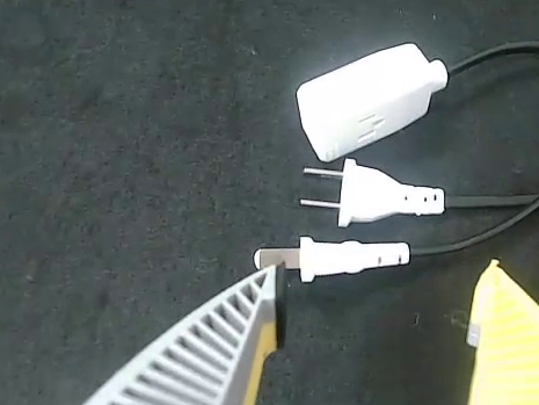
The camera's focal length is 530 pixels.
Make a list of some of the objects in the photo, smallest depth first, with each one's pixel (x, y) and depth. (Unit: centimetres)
1. white power plug: [312, 259]; 17.7 cm
2. white power plug: [358, 103]; 18.8 cm
3. white power plug: [366, 194]; 19.1 cm

